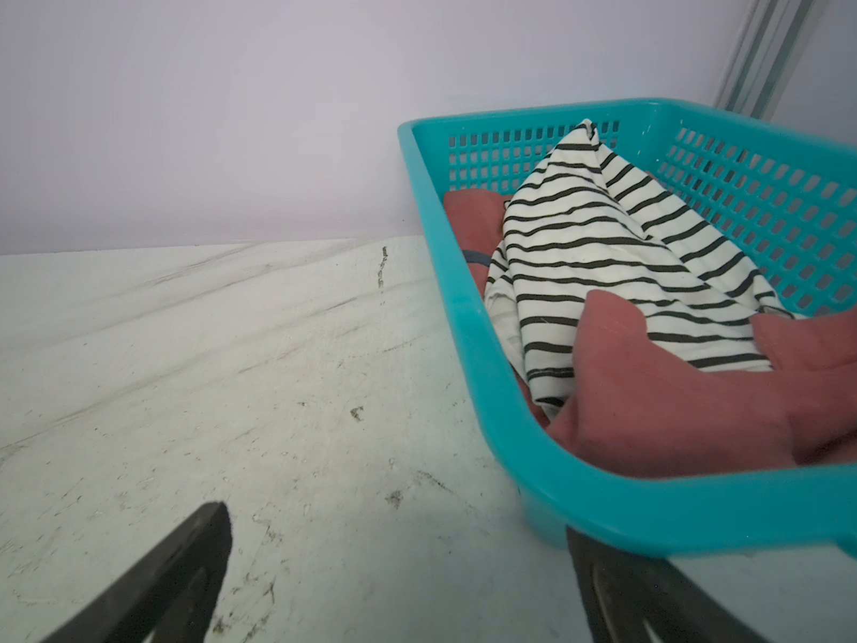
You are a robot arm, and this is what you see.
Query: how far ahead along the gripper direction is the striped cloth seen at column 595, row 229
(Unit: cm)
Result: 21.1 cm.
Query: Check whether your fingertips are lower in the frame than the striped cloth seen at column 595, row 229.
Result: Yes.
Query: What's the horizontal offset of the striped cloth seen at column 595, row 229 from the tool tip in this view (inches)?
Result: 5.9 in to the right.
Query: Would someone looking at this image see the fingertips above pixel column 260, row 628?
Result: Yes.
